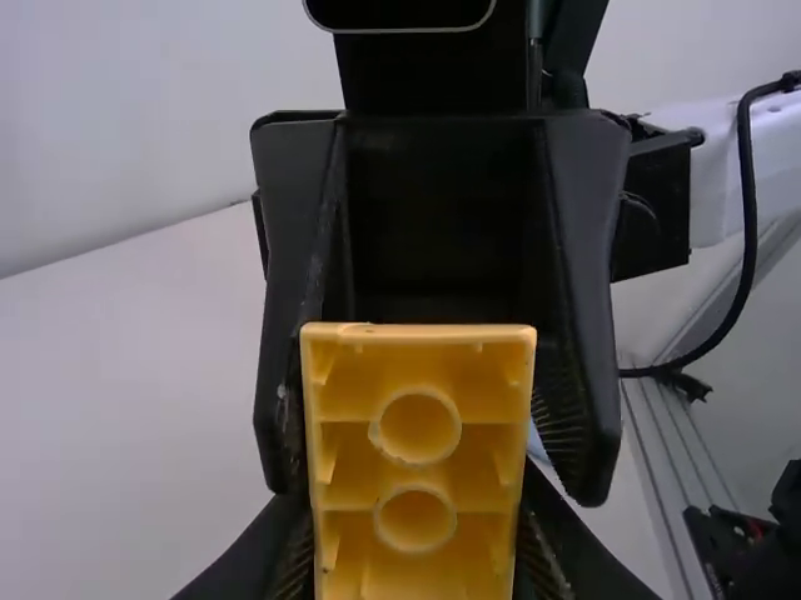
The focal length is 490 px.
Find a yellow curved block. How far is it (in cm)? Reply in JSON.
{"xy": [418, 409], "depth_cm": 7.3}
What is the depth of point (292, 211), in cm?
9.2
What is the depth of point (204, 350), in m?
0.45
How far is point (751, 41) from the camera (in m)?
0.73
